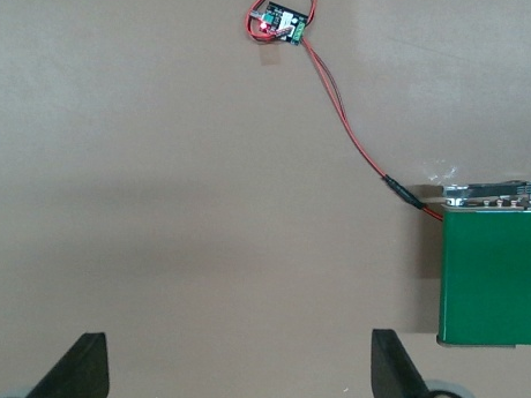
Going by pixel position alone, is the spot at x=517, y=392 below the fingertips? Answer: Yes
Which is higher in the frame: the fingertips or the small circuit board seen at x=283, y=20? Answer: The small circuit board seen at x=283, y=20
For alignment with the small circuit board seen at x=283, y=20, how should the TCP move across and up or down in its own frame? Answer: Right by 2.5 cm, then up by 20.6 cm
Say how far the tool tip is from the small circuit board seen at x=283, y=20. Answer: Roughly 42.4 cm
